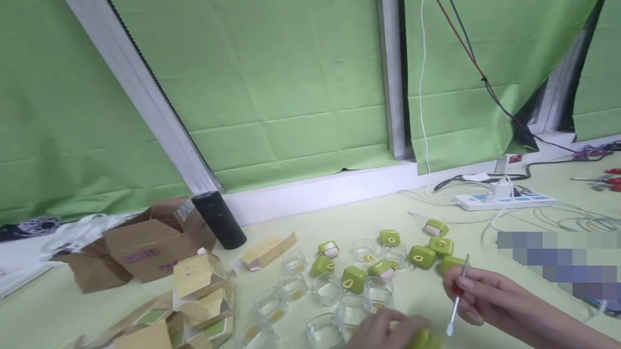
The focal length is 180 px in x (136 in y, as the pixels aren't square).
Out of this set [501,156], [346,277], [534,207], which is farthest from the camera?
[501,156]

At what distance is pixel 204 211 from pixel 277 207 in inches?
9.14

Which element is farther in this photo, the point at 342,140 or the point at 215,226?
the point at 342,140

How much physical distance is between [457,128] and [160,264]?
1.103 metres

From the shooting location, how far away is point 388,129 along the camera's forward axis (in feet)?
2.246

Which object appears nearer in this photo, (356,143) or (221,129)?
(221,129)

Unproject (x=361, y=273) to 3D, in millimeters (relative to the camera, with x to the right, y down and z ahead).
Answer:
(94, 242, 328)

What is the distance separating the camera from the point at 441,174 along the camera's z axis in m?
0.688

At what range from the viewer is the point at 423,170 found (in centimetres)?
66.9

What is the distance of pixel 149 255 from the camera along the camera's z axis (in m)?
0.472

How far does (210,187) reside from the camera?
26.11 inches

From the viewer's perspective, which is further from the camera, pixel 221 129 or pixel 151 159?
pixel 151 159

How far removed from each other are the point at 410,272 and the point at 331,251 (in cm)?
16.8

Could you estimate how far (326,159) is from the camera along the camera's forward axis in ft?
2.304

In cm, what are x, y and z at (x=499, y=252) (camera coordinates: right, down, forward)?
(39.9, 21.9, 35.1)

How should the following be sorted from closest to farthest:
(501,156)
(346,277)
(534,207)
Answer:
(346,277), (534,207), (501,156)

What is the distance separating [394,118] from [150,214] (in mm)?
915

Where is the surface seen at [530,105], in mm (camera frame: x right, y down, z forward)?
(860, -359, 627)

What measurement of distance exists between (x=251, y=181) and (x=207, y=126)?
280mm

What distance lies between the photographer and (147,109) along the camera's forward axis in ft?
1.814

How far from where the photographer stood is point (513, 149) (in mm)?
651

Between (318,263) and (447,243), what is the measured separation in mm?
273

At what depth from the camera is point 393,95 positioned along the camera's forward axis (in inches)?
24.11
